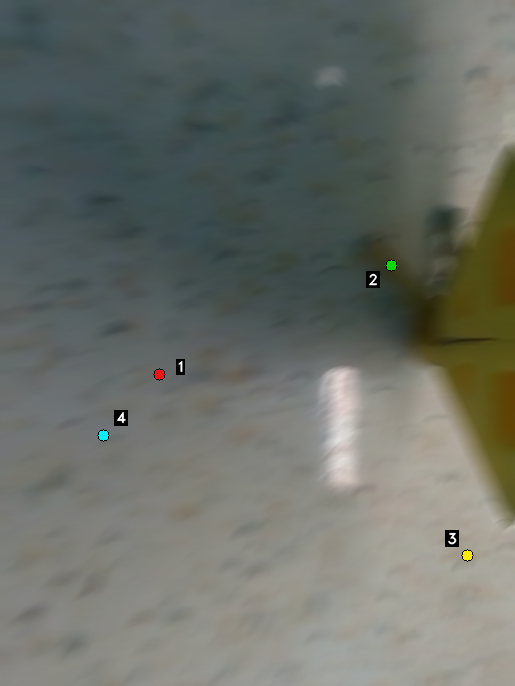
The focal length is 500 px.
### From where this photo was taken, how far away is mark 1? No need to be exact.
0.08 metres

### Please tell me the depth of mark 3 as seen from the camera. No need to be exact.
0.12 metres

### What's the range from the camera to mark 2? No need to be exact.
0.09 metres

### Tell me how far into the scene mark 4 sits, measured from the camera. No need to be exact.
0.08 metres

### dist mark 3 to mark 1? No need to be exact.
0.09 metres

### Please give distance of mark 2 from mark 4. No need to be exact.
0.06 metres

